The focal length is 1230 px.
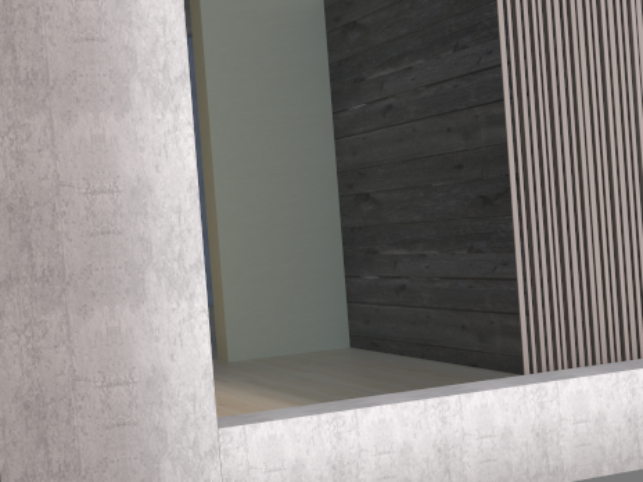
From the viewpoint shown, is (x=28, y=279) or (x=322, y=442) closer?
(x=28, y=279)

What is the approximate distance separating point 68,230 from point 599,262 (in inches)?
70.6

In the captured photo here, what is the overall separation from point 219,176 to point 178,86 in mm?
3992

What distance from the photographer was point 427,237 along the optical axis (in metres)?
6.52

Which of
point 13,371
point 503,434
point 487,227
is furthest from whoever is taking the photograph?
point 487,227

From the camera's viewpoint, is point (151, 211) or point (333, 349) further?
point (333, 349)

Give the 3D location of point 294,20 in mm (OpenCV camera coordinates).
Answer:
(-164, -1335, 7434)

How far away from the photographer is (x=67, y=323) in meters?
3.13

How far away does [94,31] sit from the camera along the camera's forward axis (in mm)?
3165

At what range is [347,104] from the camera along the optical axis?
24.0ft

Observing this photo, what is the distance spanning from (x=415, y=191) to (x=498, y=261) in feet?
2.89

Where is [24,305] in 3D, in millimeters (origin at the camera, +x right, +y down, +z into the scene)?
(-750, 163, 3084)

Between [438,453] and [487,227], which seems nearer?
[438,453]

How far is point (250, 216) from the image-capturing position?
7.31 meters

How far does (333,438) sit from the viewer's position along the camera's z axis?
342cm

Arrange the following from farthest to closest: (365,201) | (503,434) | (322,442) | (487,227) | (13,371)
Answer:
1. (365,201)
2. (487,227)
3. (503,434)
4. (322,442)
5. (13,371)

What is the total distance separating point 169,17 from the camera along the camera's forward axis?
3.24 meters

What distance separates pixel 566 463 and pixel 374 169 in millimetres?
3520

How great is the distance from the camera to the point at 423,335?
6.65m

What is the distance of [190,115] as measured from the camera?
3264mm

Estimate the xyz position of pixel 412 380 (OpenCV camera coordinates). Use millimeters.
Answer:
(432, 665, 5869)

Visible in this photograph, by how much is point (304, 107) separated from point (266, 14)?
0.60 m

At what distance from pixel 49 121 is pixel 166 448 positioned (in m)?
0.90
